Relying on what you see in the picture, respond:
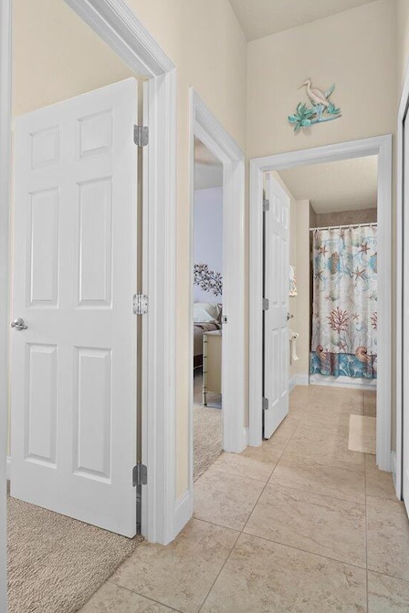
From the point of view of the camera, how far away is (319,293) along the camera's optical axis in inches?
212

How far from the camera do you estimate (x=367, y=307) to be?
518cm

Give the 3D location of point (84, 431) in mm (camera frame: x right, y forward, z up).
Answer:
(-541, 1803, -557)

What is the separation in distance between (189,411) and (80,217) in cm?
104

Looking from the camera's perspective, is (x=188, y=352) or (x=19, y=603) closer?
(x=19, y=603)

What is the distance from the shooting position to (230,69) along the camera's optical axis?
2523mm

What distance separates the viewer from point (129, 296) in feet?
5.51

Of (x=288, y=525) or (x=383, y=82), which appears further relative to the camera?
(x=383, y=82)

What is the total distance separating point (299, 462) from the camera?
8.53 ft

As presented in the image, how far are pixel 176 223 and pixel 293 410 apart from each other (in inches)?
107

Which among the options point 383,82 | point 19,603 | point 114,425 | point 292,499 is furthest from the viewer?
point 383,82

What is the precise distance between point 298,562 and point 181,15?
7.77ft

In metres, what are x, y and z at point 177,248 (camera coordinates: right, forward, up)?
(-0.12, 1.78, 0.26)

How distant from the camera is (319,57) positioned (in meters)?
2.66

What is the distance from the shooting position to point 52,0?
6.55 feet

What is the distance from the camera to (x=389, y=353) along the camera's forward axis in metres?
2.50

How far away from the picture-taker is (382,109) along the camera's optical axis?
249 centimetres

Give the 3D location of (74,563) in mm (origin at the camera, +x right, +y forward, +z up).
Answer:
(-496, 1531, -973)

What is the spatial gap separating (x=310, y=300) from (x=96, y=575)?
4.51m

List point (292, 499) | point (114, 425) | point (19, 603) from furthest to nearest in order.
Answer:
point (292, 499) > point (114, 425) > point (19, 603)

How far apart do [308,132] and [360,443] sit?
218 centimetres

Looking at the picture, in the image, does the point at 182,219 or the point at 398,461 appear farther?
the point at 398,461

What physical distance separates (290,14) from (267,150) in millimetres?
828
